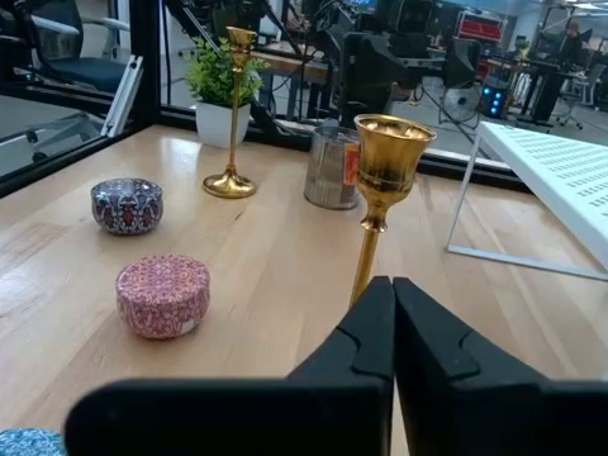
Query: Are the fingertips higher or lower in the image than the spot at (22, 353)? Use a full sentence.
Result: In the image, the fingertips appear higher than the spot at (22, 353).
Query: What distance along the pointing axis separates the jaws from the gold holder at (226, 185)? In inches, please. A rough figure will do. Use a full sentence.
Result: Along where the gripper points, the separation between its tips and the gold holder at (226, 185) is 16 in.
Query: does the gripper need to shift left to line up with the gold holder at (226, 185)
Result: Yes.
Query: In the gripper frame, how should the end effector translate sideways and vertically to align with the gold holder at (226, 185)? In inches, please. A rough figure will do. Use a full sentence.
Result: The alignment correction needed for the gold holder at (226, 185) in gripper coordinates is 7 in to the left and 3 in down.
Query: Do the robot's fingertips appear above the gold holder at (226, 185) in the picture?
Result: No.
